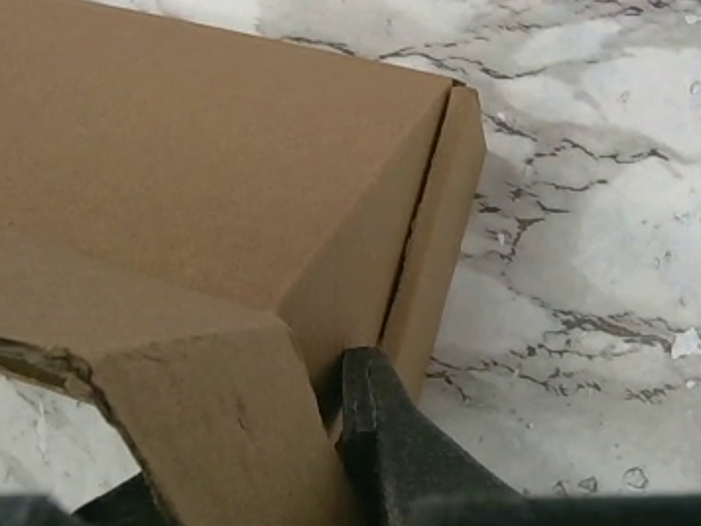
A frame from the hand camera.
[request] Estimate how far from the lens the point at [382, 20] is.
1. 91 cm
2. 58 cm
3. 23 cm
4. 37 cm
[reply] 3.
[request] What's the 3D distance the point at [583, 24] to the point at [296, 280]?
1. 15 cm
2. 32 cm
[reply] 1.
[request] How far is the point at [28, 50] from where the picture was taken?
1. 17 cm
2. 33 cm
3. 68 cm
4. 137 cm
[reply] 1.
[request] Report the depth value at the point at [296, 280].
1. 19 cm
2. 33 cm
3. 6 cm
4. 11 cm
[reply] 4.
